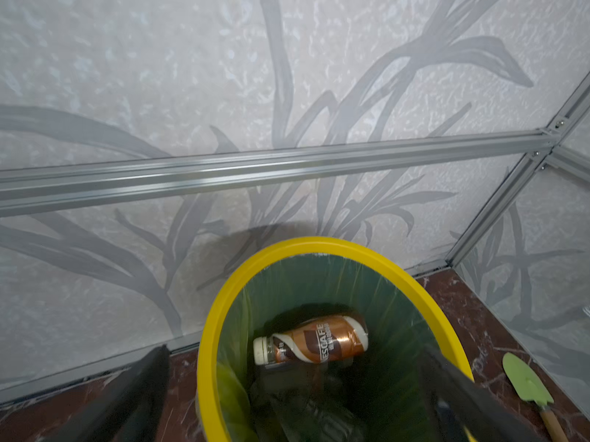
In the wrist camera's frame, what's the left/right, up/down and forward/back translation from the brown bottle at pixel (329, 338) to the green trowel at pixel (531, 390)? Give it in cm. right 45.2 centimetres, down 18.5 centimetres and forward 18.2 centimetres
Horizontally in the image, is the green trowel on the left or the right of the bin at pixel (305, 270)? right
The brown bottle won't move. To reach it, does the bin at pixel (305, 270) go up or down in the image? down
